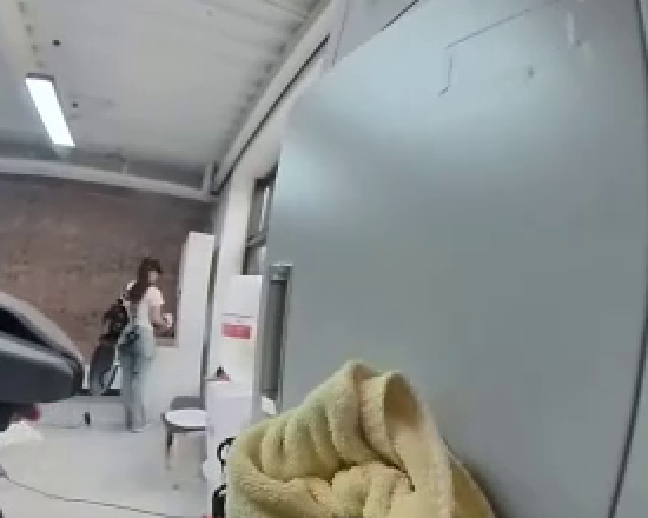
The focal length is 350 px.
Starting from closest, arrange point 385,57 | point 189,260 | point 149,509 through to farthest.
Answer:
point 385,57, point 149,509, point 189,260

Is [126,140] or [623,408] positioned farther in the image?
[126,140]

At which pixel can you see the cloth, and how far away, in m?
[349,455], 0.099 m

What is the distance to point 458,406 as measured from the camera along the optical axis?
0.110 meters

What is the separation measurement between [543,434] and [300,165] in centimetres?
26.1

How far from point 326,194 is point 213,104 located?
347.2cm

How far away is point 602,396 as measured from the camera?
0.222 feet

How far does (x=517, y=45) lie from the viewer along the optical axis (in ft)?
0.412

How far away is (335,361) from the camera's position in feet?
0.628

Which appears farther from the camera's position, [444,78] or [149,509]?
[149,509]

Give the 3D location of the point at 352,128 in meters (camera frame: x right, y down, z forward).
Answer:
(0.016, -0.085, 0.234)

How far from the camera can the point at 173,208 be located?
183.21 inches

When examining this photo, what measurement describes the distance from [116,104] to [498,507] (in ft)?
13.348

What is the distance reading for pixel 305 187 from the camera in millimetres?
278

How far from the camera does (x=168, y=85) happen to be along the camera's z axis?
2995 millimetres

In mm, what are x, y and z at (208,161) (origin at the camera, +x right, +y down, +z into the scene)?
(-1429, -1216, 4540)

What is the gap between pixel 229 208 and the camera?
3956mm

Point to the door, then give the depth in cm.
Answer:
[531,220], 10.3 cm

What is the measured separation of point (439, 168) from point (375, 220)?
47 millimetres
